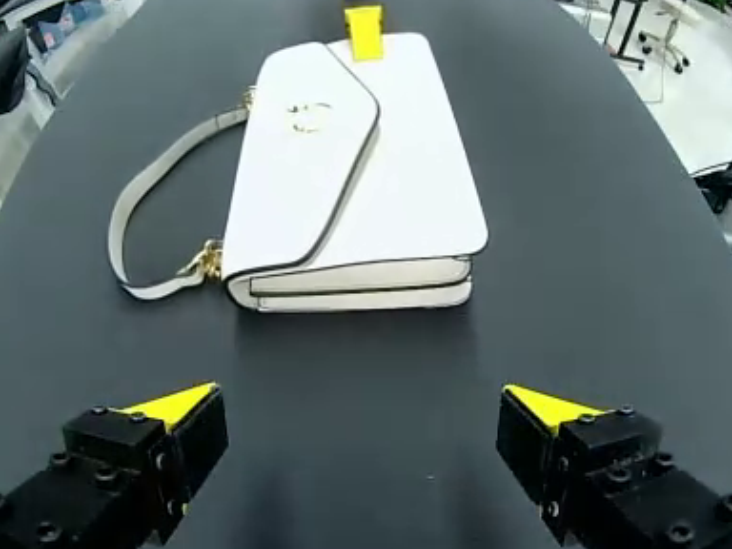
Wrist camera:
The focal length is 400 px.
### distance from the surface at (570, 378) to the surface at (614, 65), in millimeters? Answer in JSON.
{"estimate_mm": 416}

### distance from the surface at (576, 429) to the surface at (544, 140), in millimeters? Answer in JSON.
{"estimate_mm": 298}

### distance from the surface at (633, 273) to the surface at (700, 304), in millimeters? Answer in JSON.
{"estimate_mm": 69}

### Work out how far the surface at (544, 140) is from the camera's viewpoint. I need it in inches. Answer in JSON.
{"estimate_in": 12.2}

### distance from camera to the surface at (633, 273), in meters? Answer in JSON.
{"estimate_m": 0.244}

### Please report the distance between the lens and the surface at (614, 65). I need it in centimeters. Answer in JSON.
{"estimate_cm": 38.8}

